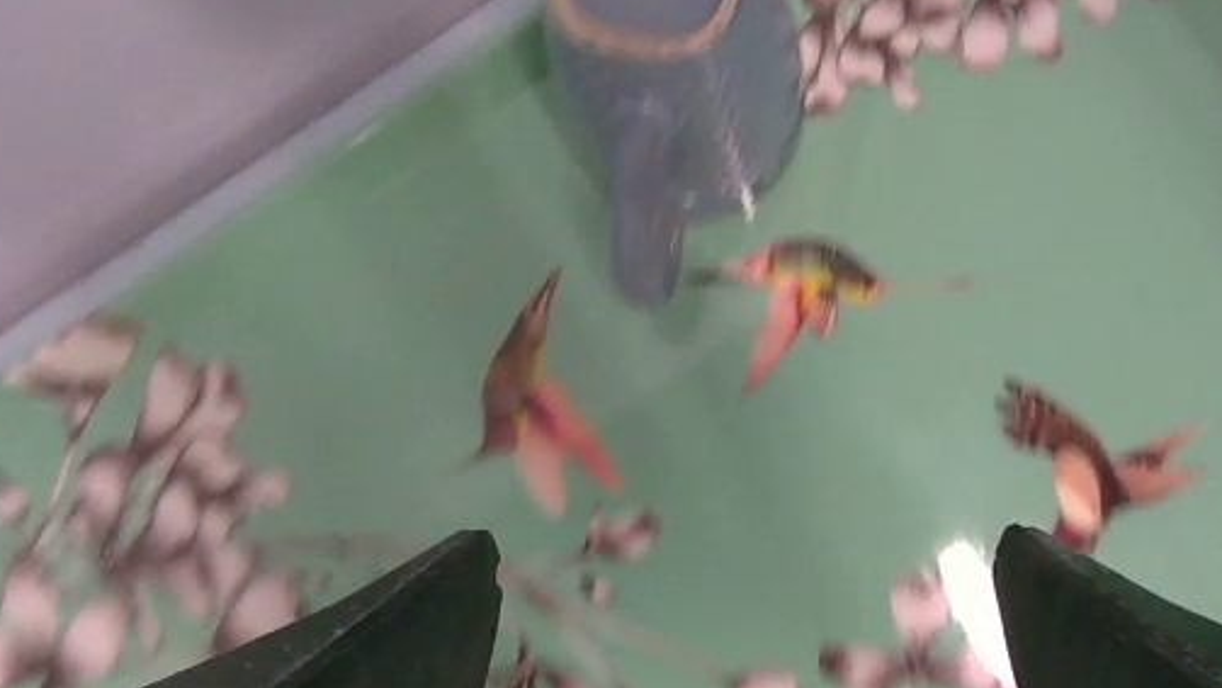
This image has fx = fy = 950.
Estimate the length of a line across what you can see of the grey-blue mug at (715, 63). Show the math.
Real span ≈ 5.6 cm
Opposite edges: (568, 106), (795, 41)
Span in the image = √((795 - 568)² + (106 - 41)²) = 236 px
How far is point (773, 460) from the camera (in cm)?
28.3
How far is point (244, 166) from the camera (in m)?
0.30
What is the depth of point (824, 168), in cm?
28.5
